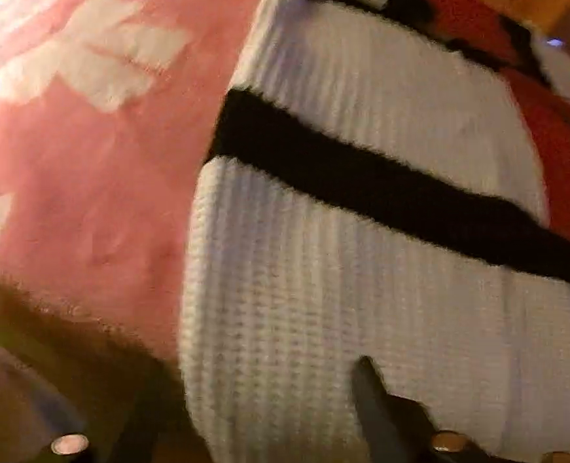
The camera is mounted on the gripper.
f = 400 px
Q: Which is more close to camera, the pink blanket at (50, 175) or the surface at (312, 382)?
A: The surface at (312, 382).
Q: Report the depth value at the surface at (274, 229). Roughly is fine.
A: ~14 centimeters.
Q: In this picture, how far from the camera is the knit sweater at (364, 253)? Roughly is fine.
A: ~15 centimeters.
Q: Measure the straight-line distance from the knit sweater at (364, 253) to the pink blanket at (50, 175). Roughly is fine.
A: ~13 centimeters.
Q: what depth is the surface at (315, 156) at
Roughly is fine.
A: ~17 centimeters.
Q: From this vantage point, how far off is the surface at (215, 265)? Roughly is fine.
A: ~13 centimeters.
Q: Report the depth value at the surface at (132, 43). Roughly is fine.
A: ~19 centimeters.
